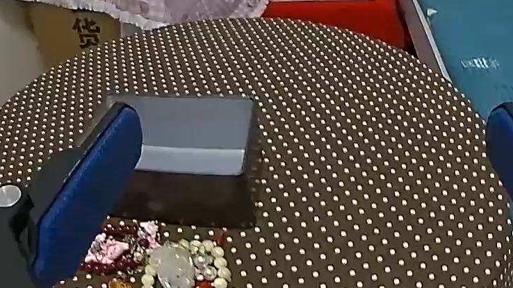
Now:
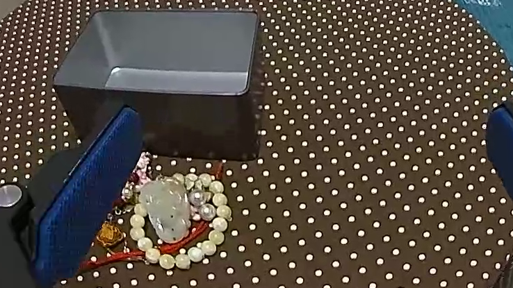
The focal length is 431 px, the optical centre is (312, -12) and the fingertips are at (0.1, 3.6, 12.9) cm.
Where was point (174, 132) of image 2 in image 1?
[179, 204]
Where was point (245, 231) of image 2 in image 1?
out of view
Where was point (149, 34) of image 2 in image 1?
[157, 112]
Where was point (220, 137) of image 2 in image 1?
[220, 208]
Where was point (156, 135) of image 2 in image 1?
[164, 206]
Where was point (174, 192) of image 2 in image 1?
[180, 256]
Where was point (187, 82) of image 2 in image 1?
[191, 160]
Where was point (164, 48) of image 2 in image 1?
[171, 126]
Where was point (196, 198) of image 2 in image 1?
[199, 261]
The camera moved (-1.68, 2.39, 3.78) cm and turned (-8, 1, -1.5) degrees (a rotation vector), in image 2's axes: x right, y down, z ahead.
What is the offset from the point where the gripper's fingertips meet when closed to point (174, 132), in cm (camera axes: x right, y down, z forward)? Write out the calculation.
In image 1: (179, 204)
Lens distortion: too large to triangulate
Depth by eye ≈ 27.1 cm
Right of the camera ≈ -9.4 cm
Down from the camera ≈ 9.9 cm
Offset = (right, down, depth) − fingertips = (-9.4, 9.9, 27.1) − (0.1, 3.6, 12.9) = (-9.5, 6.3, 14.2) cm
Would closing now pinch that exact spot? no
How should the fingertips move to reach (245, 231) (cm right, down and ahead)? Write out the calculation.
In image 1: out of view, so can't triangulate
Depth by eye ≈ 23.9 cm
Right of the camera ≈ -4.2 cm
Down from the camera ≈ 15.4 cm
Offset = (right, down, depth) − fingertips = (-4.2, 15.4, 23.9) − (0.1, 3.6, 12.9) = (-4.3, 11.8, 11.0) cm
Would closing now pinch that exact spot? no
